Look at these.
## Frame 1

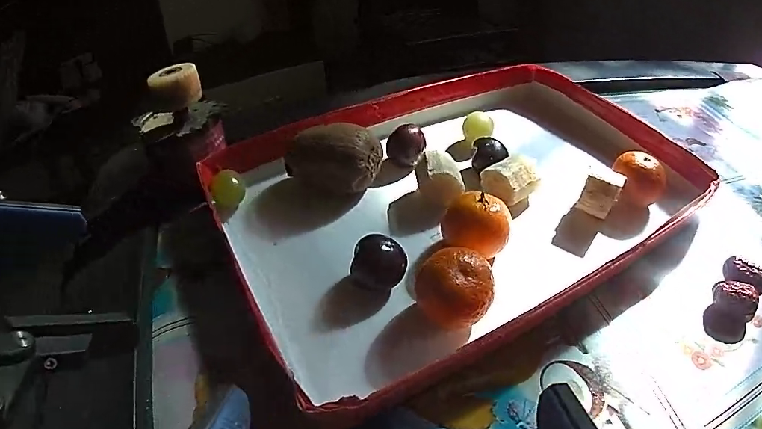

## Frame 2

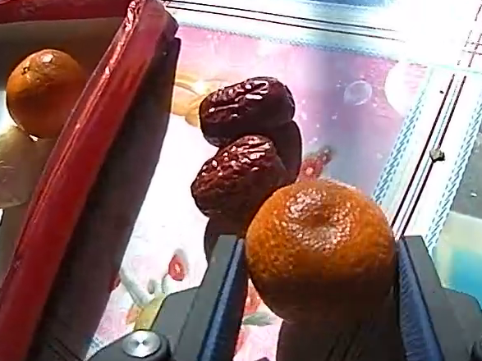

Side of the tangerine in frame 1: right.
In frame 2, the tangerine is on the left.
